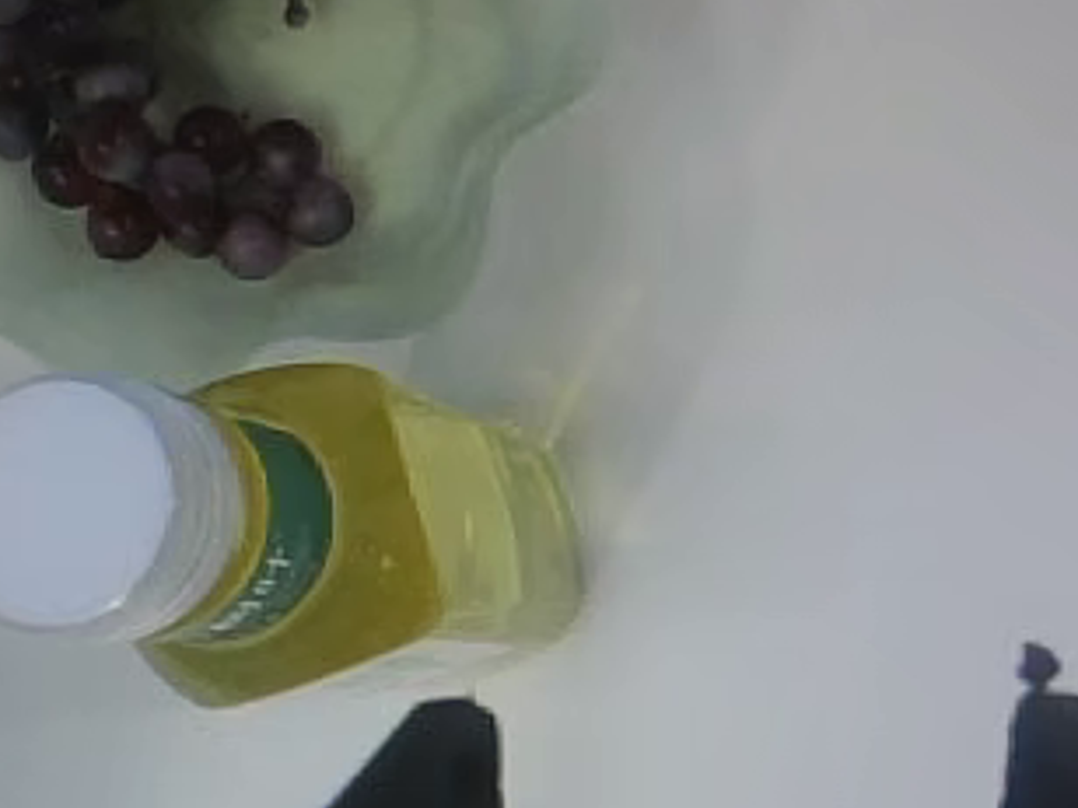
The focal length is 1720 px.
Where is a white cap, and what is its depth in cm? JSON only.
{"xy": [89, 487], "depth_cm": 25.6}
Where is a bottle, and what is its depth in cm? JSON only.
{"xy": [281, 529], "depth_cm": 28.8}
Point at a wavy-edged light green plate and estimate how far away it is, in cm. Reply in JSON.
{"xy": [421, 75], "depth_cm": 47.5}
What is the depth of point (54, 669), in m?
0.47
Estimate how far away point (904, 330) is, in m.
0.45
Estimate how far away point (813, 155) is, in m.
0.46
